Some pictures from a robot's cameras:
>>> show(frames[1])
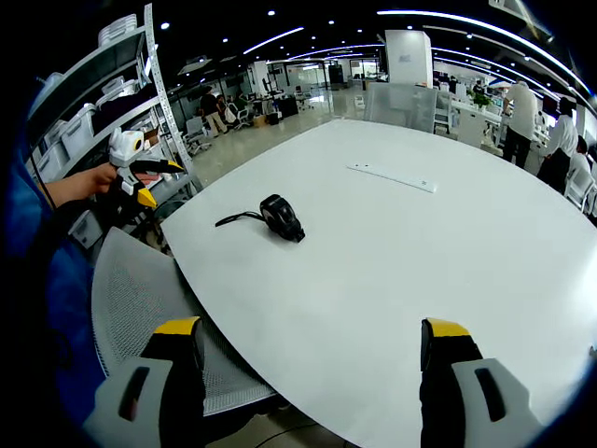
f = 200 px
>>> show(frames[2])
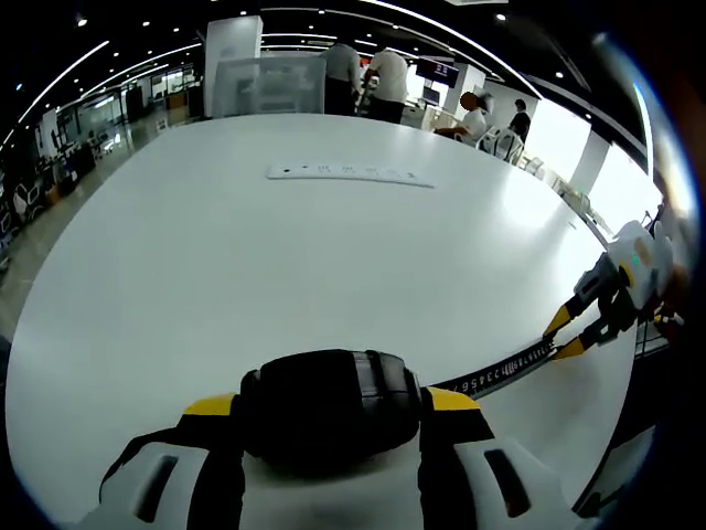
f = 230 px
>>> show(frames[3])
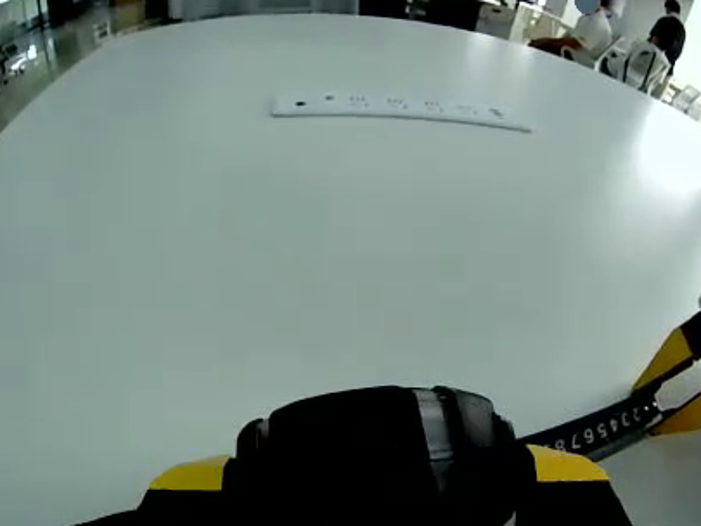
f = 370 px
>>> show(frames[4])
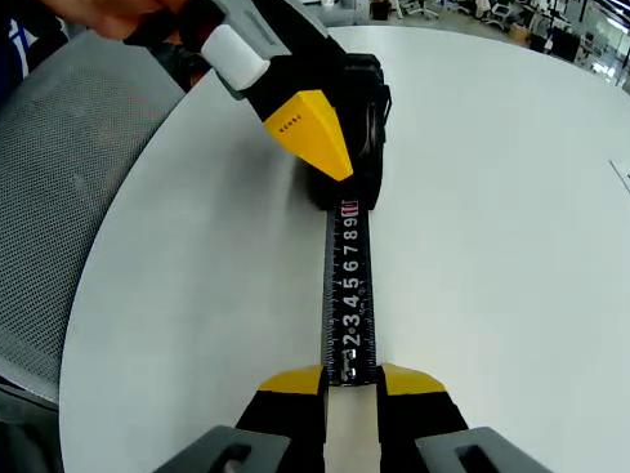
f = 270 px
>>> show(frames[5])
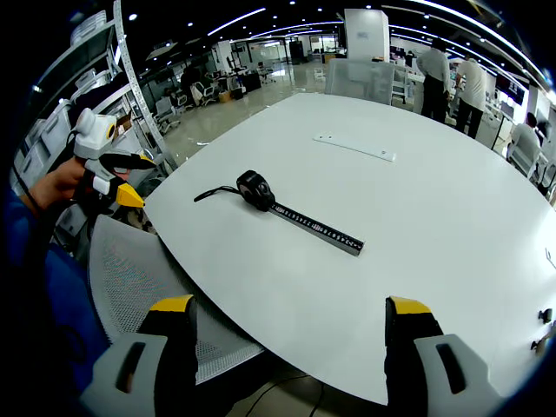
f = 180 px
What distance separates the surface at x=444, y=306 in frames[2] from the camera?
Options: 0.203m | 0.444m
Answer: 0.203m
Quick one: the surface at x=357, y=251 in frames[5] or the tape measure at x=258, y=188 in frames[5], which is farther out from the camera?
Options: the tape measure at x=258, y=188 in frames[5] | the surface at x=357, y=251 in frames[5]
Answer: the tape measure at x=258, y=188 in frames[5]
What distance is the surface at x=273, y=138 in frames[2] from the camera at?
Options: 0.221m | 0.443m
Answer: 0.443m
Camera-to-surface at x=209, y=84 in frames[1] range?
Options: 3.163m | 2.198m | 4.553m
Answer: 4.553m
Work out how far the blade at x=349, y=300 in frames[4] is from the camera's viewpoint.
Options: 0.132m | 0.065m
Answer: 0.132m
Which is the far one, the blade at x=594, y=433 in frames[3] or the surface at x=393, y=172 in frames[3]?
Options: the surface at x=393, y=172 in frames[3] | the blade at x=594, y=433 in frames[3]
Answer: the surface at x=393, y=172 in frames[3]
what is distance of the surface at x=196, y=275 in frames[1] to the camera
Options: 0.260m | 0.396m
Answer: 0.396m
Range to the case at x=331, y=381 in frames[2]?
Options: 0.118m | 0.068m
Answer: 0.068m
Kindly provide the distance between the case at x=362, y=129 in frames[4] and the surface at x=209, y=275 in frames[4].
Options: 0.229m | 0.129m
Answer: 0.129m
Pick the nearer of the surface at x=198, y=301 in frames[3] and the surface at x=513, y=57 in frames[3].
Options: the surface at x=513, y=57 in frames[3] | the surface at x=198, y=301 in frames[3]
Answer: the surface at x=198, y=301 in frames[3]
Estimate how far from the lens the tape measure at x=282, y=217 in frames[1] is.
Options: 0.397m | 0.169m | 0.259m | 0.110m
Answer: 0.397m
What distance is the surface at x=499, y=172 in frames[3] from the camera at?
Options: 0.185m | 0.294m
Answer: 0.294m
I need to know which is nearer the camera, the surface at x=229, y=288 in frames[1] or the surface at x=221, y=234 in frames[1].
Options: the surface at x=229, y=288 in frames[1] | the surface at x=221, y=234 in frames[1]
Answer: the surface at x=229, y=288 in frames[1]
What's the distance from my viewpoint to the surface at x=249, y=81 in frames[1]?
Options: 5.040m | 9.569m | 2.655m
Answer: 5.040m
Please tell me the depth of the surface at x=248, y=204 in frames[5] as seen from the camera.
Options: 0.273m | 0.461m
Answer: 0.461m
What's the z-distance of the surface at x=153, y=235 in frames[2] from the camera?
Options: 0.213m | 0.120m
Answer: 0.213m
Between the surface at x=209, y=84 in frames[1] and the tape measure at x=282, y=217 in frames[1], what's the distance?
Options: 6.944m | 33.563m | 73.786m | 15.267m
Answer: 6.944m
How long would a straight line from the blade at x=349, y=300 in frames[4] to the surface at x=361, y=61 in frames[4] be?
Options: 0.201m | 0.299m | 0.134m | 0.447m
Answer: 0.134m
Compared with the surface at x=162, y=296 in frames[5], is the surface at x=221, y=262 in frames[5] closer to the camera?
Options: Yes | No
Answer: No
